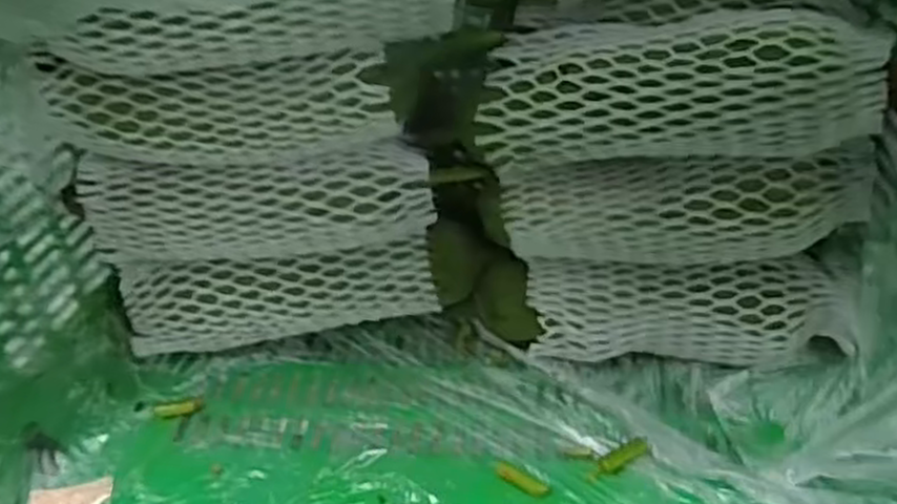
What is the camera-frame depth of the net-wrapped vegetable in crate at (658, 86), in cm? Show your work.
Edge pixels: (476, 113), (886, 91)
Real size parallel to the image plane ≈ 24.7 cm
Apparent size = √((886 − 476)² + (113 − 91)²) = 411 px
Focal length ≈ 840 px
Distance from the camera = focal length × real size ÷ apparent size = 840 × 24.7 ÷ 411 = 50.5 cm
